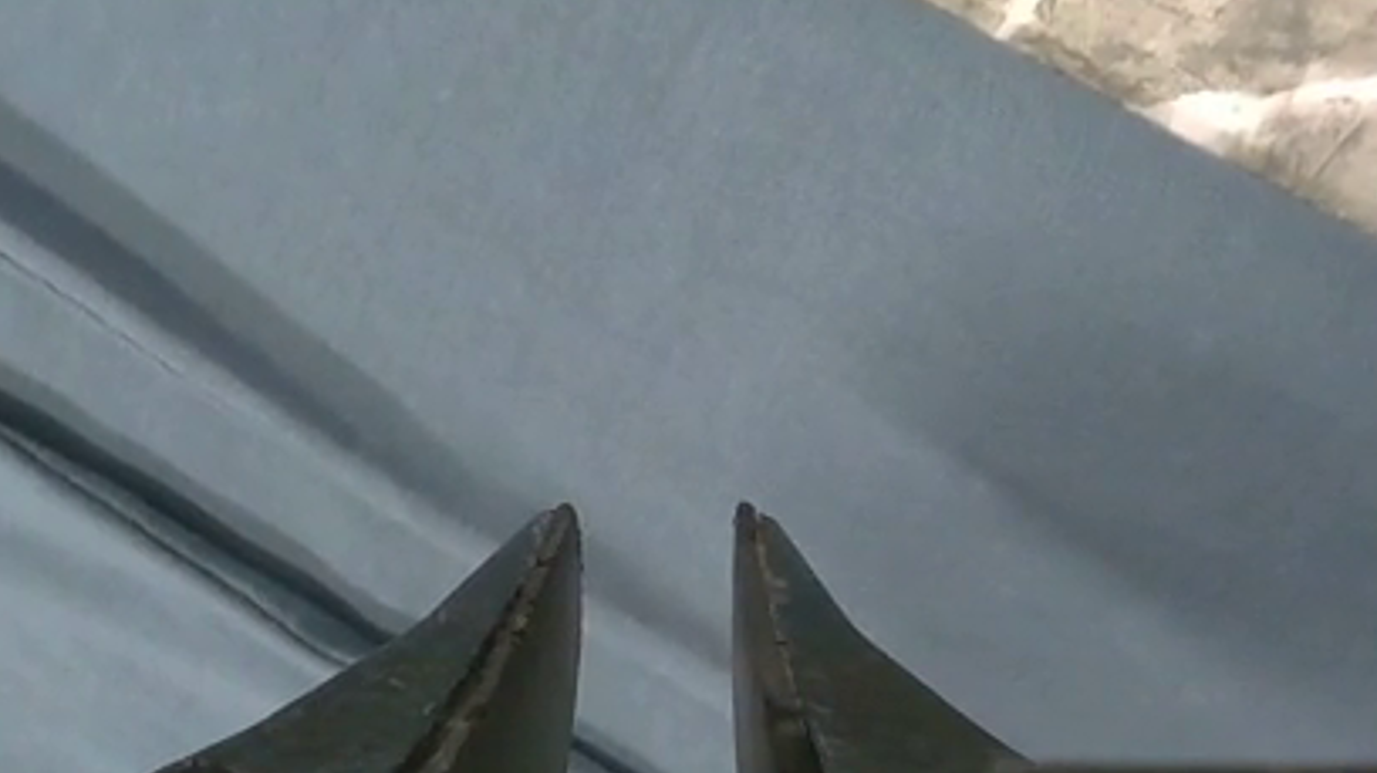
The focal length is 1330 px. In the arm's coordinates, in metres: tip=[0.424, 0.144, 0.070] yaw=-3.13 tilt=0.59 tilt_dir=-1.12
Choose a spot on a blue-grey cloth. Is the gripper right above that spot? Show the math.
Blue-grey cloth: at (194, 153)
Where the gripper would land: (767, 383)
Error right in the picture: about -0.096 m
Error up in the picture: about 0.031 m
Picture right, in the arm's axes = (cos(yaw), sin(yaw)) = (cos(-3.13), sin(-3.13)) = (-1.000, -0.012)
Picture up, in the arm's axes = (-sin(yaw), cos(yaw)) = (0.012, -1.000)
Move = error right * picture right + error up * picture up = -0.096 * (-1.000, -0.012) + 0.031 * (0.012, -1.000) = (0.096, -0.030) m
Goal = tip + move = (0.424, 0.144) + (0.096, -0.030) = (0.520, 0.114) m
Length of the move = sqrt(0.096^2 + (-0.030)^2) = 0.101 m
Lined up (within 0.02 m)? 0.101 >= 0.02, so no
